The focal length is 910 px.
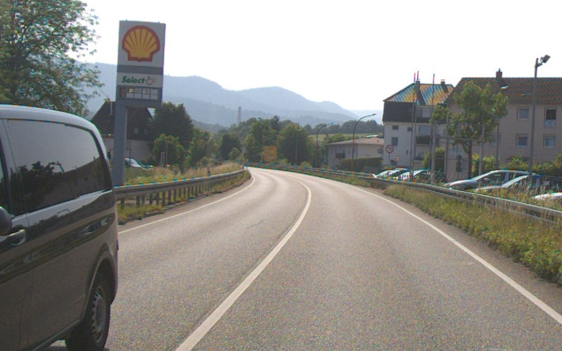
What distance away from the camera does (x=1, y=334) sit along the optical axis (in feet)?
17.9

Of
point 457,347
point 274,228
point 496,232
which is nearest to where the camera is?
point 457,347

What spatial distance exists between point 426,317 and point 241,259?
6.20 m

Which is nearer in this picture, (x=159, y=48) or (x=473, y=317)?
(x=473, y=317)

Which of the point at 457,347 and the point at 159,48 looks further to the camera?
the point at 159,48

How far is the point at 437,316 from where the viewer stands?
9.48 metres

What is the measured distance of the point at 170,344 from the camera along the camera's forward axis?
8.02 metres

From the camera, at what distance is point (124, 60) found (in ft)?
129

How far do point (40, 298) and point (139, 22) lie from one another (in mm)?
34213

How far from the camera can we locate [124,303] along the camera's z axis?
827cm

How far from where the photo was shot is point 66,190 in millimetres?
6689

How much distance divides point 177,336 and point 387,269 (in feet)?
18.9

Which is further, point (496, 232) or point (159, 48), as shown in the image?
point (159, 48)

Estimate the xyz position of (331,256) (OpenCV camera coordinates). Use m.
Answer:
(0.87, 1.32, 15.67)

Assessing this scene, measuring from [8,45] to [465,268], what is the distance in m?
56.2

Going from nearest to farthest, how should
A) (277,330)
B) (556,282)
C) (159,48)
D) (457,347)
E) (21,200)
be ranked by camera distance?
(21,200) → (457,347) → (277,330) → (556,282) → (159,48)

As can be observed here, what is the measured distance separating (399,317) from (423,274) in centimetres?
378

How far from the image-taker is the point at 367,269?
13675mm

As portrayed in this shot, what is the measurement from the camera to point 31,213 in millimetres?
5913

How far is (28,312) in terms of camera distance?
5806mm

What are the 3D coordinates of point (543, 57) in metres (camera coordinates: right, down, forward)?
(9.89, -4.26, 33.71)

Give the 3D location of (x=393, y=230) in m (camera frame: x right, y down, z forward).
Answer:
(2.72, 1.26, 21.95)

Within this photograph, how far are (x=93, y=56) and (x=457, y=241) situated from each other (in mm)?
55214
